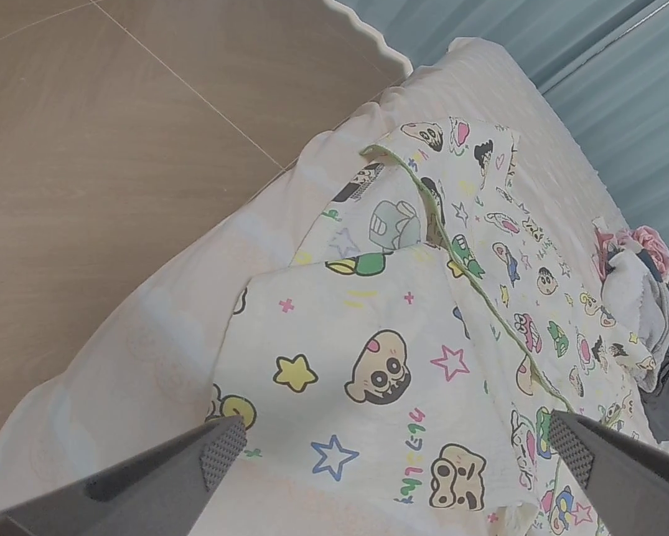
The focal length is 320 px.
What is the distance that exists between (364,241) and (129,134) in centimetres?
66.3

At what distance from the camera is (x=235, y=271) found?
0.190m

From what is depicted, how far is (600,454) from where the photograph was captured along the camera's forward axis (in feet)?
0.173

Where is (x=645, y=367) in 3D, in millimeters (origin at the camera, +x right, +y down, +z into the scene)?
(506, 174, 370)

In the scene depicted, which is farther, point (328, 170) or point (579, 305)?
point (579, 305)

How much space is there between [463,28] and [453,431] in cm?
155.6

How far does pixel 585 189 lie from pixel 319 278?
3.032ft

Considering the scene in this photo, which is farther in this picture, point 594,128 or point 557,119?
point 594,128

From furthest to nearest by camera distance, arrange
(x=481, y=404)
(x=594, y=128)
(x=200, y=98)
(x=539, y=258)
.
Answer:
(x=594, y=128) > (x=200, y=98) > (x=539, y=258) > (x=481, y=404)

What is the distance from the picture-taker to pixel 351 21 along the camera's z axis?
4.302ft

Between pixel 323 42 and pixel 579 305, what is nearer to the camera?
pixel 579 305

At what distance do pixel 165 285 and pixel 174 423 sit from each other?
2.98 inches

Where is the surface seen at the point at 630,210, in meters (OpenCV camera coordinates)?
(1.501, -0.293, 1.205)

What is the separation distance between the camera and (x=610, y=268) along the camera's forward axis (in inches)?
19.65

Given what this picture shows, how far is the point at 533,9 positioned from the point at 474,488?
1563 millimetres

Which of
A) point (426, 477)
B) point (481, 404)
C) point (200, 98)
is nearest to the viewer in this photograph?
point (426, 477)

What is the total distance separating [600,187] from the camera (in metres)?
0.895

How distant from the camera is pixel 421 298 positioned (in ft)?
0.670

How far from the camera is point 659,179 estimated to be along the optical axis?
3.340ft

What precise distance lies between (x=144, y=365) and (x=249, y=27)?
3.859 ft

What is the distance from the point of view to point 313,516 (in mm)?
138

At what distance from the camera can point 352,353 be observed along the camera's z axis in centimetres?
17.7

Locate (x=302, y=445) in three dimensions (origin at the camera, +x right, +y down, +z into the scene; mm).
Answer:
(-18, 88, 151)
